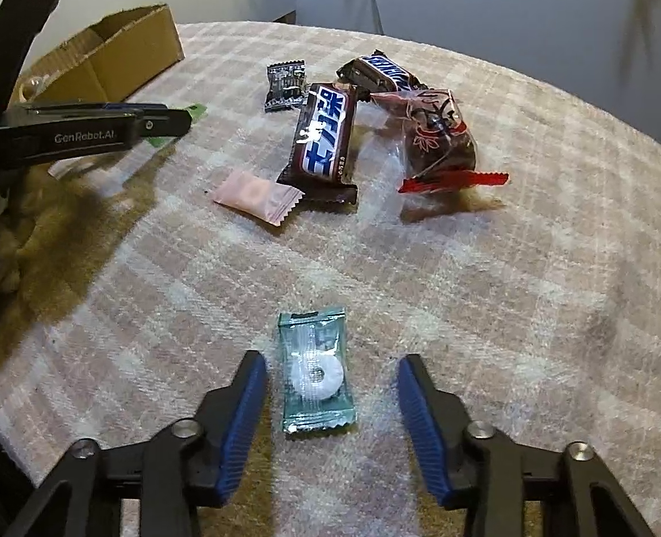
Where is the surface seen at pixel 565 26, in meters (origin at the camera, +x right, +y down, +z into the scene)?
(0.410, -0.423, 0.402)

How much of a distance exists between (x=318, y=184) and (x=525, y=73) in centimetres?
61.9

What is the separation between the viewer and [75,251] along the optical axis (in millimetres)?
167

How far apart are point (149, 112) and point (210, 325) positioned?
135mm

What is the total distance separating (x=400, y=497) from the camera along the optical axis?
3.93 inches

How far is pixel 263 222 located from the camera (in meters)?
0.167

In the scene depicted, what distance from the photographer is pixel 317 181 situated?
0.165 m

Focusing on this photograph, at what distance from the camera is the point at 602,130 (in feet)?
0.639

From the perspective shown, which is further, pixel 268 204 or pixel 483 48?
pixel 483 48

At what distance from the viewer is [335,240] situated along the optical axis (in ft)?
0.521

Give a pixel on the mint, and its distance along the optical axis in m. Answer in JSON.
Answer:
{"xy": [315, 372], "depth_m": 0.121}

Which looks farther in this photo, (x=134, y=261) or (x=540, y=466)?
(x=134, y=261)

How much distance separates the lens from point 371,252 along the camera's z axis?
15.4cm

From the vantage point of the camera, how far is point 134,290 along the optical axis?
0.495 ft

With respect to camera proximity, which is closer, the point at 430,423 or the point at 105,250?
the point at 430,423

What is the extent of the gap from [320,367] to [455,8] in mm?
685

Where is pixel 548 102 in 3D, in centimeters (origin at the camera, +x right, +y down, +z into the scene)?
(16.7, -12.8, 21.1)

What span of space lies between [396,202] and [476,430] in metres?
0.118
